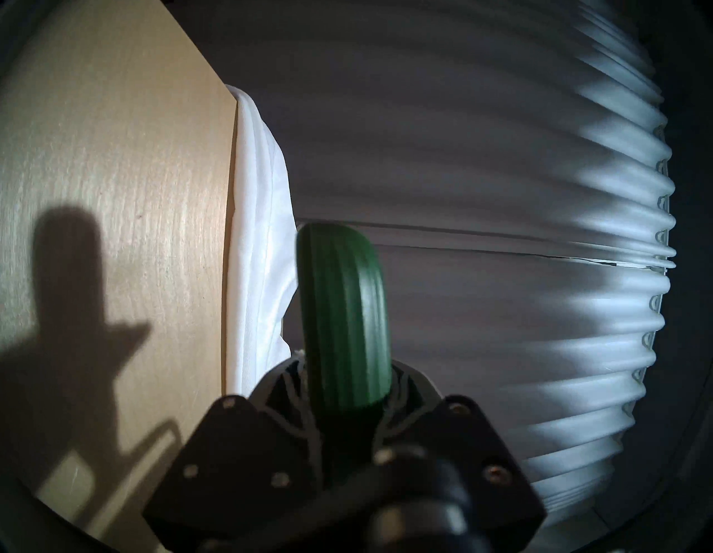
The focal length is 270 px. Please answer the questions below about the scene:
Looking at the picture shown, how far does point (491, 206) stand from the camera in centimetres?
103.0

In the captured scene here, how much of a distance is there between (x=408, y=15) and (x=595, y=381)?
1993 millimetres

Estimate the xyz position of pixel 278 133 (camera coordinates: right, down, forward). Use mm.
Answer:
(-264, -504, 931)

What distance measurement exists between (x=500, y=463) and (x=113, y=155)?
15.7 centimetres

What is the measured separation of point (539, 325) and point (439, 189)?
2.591 feet

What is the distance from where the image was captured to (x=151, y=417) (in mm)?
116

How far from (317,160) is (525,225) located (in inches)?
34.14

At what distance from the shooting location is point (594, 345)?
1.218m

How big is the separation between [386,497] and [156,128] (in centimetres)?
15.9

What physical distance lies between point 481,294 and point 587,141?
88.0cm

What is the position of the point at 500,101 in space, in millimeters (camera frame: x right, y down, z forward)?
(594, -694, 973)

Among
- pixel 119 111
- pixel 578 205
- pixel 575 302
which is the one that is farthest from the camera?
pixel 575 302

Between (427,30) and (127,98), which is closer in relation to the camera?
(127,98)

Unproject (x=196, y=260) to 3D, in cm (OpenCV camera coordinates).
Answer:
(-9.6, -0.9, 16.0)

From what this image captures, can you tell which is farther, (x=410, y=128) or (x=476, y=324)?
(x=476, y=324)

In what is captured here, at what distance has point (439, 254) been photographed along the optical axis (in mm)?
1065

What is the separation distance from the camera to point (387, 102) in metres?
0.945

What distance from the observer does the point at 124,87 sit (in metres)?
0.081

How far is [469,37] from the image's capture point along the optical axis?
926 millimetres

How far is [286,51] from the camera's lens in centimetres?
88.3

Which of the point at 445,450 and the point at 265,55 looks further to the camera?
the point at 265,55

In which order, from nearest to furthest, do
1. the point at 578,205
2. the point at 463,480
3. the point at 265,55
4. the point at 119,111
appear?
the point at 463,480 < the point at 119,111 < the point at 265,55 < the point at 578,205

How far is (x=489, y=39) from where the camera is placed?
3.061 ft
